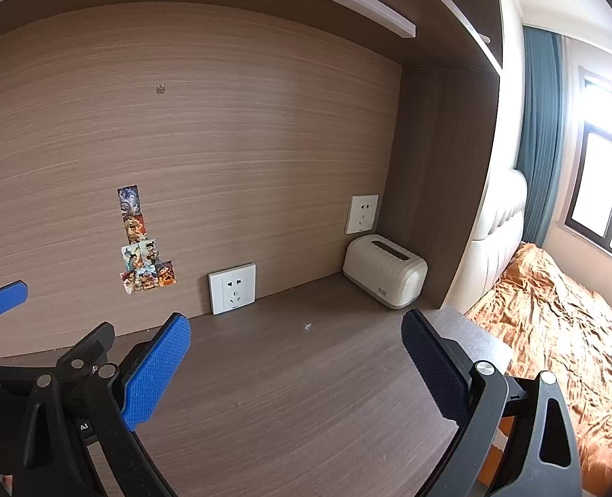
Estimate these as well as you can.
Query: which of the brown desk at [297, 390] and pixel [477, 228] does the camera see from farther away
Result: Pixel [477, 228]
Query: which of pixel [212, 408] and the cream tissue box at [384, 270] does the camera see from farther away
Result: The cream tissue box at [384, 270]
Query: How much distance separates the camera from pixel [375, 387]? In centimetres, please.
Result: 34.0 cm
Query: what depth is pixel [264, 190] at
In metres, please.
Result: 0.403 m
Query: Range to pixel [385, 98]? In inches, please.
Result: 18.3 in
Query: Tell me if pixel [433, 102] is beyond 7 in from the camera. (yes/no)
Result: Yes
